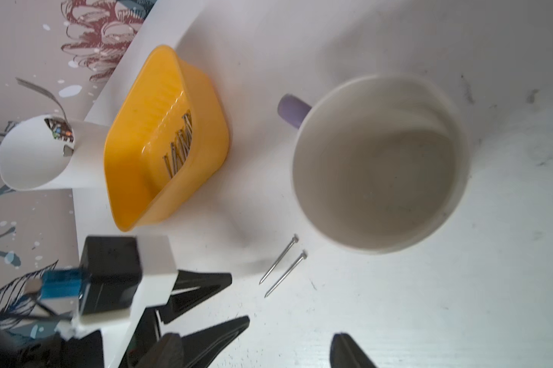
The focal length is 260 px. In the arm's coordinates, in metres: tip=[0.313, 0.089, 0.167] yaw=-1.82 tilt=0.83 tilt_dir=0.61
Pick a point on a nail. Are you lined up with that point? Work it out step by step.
Nail: at (303, 255)
Going straight down, the gripper lands at: (377, 270)
Gap right in the image ≈ -0.068 m
Gap up in the image ≈ 0.004 m
Image right, in the arm's axes = (cos(yaw), sin(yaw)) = (cos(-1.82), sin(-1.82)) = (-0.247, -0.969)
Image up, in the arm's axes = (-sin(yaw), cos(yaw)) = (0.969, -0.247)
Move = gap right · image right + gap up · image up = -0.068 · (-0.247, -0.969) + 0.004 · (0.969, -0.247) = (0.021, 0.065) m
New position = tip + move = (0.313, 0.089) + (0.021, 0.065) = (0.334, 0.154) m
Distance to move = √(0.021² + 0.065²) = 0.068 m
Lined up (within 0.02 m)? 0.068 ≥ 0.02, so no
